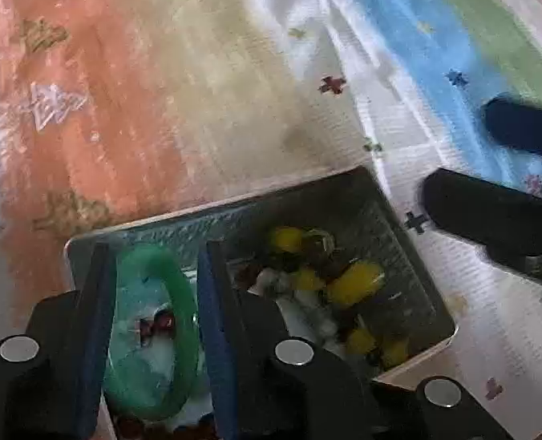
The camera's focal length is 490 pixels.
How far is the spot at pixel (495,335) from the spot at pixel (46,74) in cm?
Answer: 32.3 cm
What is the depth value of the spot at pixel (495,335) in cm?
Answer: It's about 27.0 cm away.
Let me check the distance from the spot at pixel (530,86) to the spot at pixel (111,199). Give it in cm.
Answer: I'd say 39.6 cm.
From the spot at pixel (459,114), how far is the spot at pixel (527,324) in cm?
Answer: ~17.5 cm
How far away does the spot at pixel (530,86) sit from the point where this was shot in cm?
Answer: It's 42.2 cm away.
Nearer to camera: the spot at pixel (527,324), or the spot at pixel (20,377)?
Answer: The spot at pixel (20,377) sits closer.
